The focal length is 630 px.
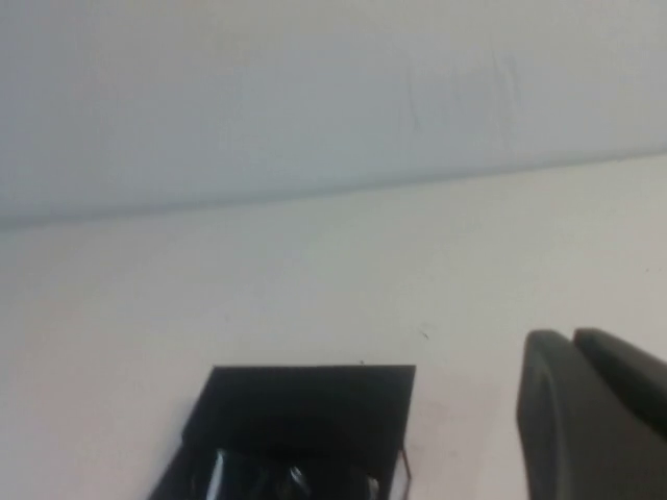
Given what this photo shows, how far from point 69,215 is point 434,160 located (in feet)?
1.722

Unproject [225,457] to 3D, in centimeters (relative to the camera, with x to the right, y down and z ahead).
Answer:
(-7.3, 13.4, 43.8)

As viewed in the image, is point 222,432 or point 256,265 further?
point 256,265

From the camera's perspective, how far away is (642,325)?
19.77 inches

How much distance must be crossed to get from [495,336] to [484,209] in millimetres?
208

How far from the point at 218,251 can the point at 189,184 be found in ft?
0.415

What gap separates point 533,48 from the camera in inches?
25.57

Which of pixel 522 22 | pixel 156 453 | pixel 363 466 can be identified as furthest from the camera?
pixel 522 22

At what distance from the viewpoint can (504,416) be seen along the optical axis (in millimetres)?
461

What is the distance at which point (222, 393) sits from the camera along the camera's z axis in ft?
1.584

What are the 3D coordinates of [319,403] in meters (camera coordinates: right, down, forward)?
(-0.009, 0.101, 0.453)

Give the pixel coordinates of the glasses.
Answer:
[282, 482]

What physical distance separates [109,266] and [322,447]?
47.9 centimetres

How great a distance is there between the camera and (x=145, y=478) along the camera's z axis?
493 mm

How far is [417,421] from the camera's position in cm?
47.7

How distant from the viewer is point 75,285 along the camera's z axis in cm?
78.3

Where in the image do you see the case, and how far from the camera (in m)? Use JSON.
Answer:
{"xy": [314, 400], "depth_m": 0.457}

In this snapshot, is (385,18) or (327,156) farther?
(327,156)

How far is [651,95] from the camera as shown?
2.160ft

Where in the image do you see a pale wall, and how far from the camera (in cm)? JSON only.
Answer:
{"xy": [314, 94], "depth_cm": 72.4}
